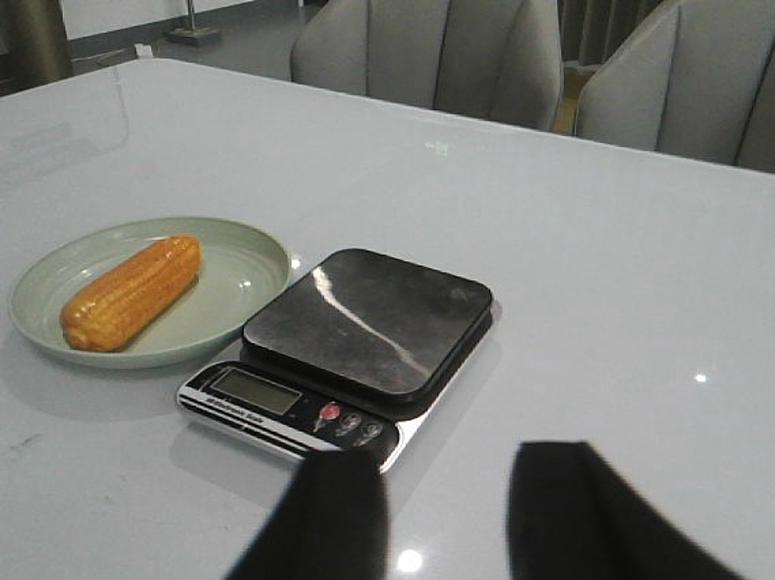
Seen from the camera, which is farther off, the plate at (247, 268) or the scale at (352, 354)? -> plate
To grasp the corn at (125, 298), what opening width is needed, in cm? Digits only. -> 4.5
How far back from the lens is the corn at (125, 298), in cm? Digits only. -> 46.5
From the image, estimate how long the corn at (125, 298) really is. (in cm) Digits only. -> 12.6
